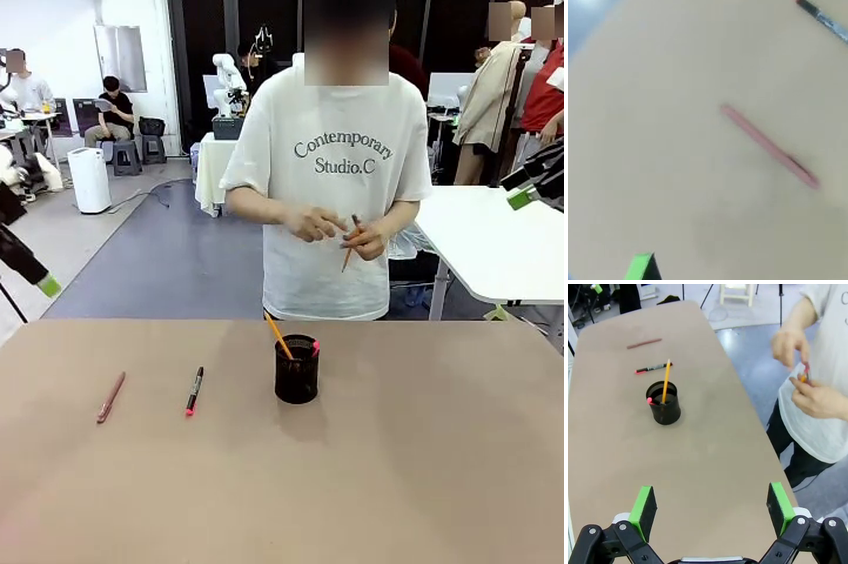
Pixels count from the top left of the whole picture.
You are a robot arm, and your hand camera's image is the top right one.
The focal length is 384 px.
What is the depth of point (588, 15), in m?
1.543
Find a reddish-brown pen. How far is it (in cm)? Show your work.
Pixel: (769, 147)
Endpoints: (722, 106), (819, 187)
Size in the image = sqrt((819 - 722)**2 + (187 - 106)**2) = 126 px
Actual size ~ 14.1 cm
Distance from the camera = focal length * actual size / size in the image = 384 * 14.1 / 126 = 43.0 cm
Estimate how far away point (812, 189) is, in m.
0.417
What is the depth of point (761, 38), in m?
0.438
